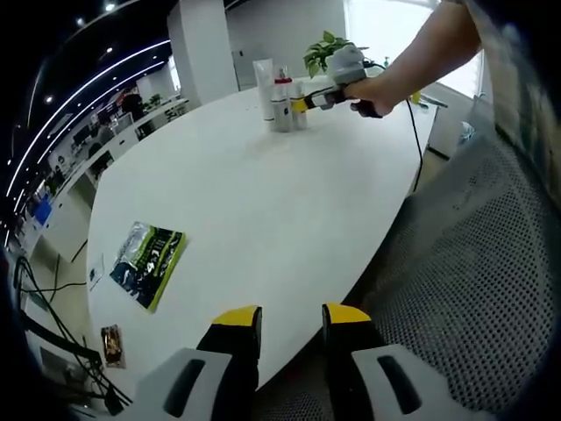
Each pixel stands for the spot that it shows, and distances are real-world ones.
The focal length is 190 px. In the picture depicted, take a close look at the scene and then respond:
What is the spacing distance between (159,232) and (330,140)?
1.190ft

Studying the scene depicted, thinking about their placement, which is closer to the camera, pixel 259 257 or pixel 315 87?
pixel 259 257

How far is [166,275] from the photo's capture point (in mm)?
189

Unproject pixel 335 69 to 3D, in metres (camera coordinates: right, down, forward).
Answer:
(0.082, -0.273, 0.242)

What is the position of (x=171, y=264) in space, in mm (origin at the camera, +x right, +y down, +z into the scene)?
(-152, 55, 199)

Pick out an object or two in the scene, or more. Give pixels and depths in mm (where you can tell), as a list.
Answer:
- mesh chair (473,263)
- green packet (147,262): 202 mm
- potted plant (324,52)
- cable (415,129)
- small dark packet (112,345)

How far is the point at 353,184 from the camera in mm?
260

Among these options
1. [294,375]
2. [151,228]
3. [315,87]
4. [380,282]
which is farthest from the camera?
[315,87]

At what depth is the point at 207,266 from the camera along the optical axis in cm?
19.7

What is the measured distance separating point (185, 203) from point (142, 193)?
0.18 meters

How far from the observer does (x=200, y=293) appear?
0.17 m

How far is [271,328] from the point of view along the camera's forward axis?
0.15 m

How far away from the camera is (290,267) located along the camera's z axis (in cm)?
18.7

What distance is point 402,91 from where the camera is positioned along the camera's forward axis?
221 mm

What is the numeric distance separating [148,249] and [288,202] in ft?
0.73

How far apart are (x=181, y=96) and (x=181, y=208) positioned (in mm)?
3145

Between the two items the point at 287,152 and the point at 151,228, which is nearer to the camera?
the point at 151,228

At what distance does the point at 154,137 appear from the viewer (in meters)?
0.65
